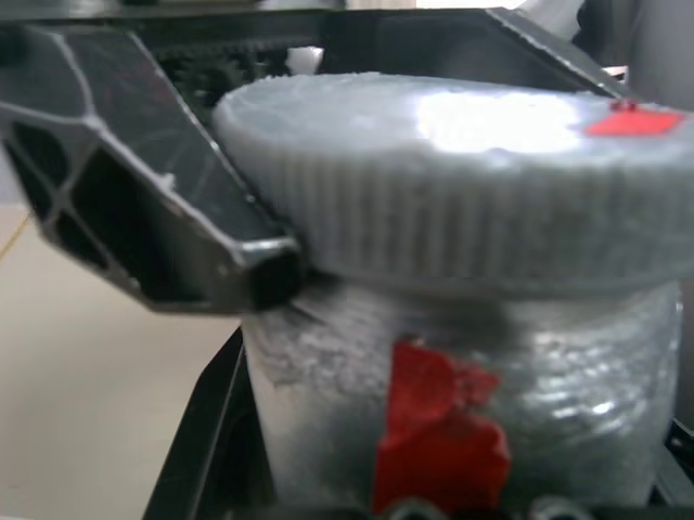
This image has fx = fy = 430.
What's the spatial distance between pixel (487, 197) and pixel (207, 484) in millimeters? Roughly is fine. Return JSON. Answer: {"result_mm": 50}
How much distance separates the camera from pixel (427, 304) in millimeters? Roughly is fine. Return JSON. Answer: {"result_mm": 56}
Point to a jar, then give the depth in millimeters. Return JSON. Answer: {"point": [457, 406], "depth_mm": 55}
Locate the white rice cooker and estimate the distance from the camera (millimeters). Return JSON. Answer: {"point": null, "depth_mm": null}
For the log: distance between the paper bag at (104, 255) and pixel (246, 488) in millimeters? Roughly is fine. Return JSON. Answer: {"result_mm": null}
